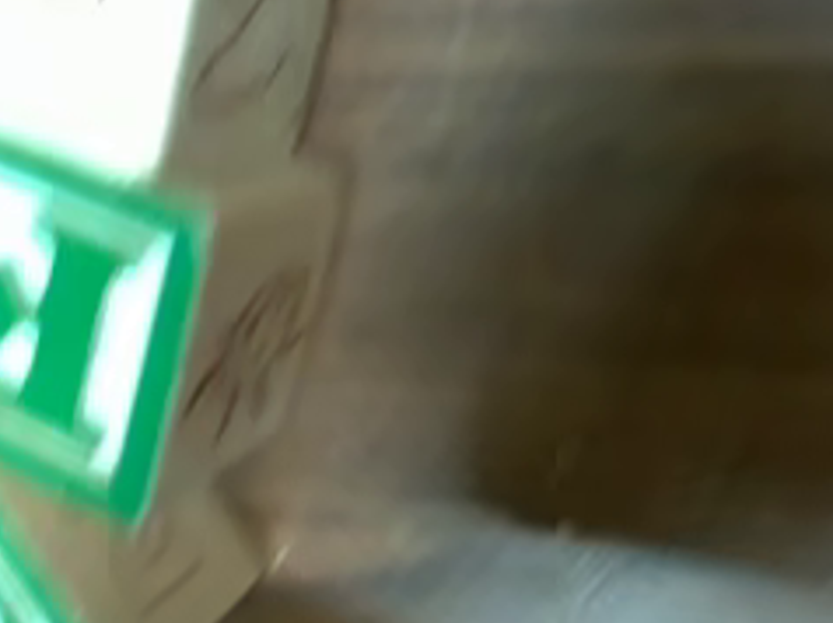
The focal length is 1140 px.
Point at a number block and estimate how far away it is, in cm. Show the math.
Position in the image: (103, 309)
Edge pixels: (87, 506), (120, 189)
Span in pixels = sqrt((120 - 87)^2 + (506 - 189)^2) = 319 px
Physical span: about 2.8 cm
Distance = focal length * physical span / span in pixels = 1140 * 2.8 / 319 = 10.0 cm
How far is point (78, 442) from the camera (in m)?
0.10
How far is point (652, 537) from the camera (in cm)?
11.3
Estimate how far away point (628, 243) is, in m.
0.11
